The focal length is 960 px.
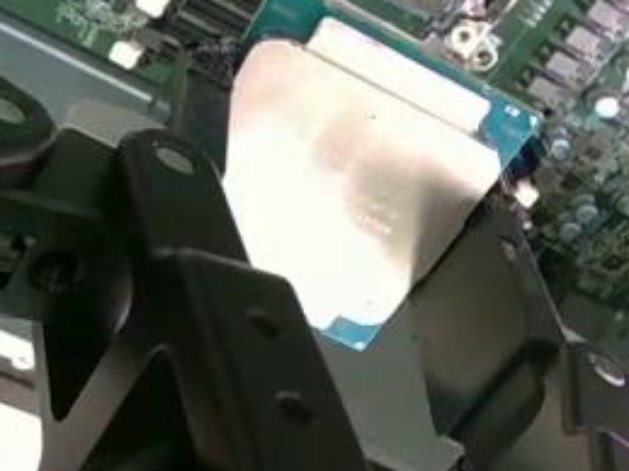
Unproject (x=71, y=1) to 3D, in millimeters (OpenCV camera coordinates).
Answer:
(-80, -77, 311)

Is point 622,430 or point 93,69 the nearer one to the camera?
point 622,430

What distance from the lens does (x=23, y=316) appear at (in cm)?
10.4

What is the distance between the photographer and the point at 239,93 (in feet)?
0.460

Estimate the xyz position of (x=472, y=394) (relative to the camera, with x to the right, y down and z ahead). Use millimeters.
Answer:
(22, 22, 134)

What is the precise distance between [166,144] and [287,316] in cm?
3.6

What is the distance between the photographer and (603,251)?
37.3 centimetres

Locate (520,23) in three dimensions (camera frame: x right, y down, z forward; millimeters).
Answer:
(67, -70, 318)

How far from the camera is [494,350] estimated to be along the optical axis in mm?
134

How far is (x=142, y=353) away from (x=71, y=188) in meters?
0.026

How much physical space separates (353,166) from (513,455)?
0.051 m

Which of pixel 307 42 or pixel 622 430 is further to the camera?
pixel 307 42

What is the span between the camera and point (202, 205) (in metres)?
0.107

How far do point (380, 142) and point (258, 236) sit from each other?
0.082 ft

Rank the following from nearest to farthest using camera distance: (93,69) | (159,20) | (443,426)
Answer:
1. (443,426)
2. (159,20)
3. (93,69)

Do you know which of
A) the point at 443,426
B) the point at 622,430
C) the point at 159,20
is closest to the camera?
the point at 622,430

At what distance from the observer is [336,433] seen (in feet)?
0.260

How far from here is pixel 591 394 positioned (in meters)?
0.116

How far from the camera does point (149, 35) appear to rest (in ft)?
0.976

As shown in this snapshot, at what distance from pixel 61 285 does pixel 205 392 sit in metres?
0.035

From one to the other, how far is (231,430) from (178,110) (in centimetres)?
7.0

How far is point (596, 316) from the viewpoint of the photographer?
382mm
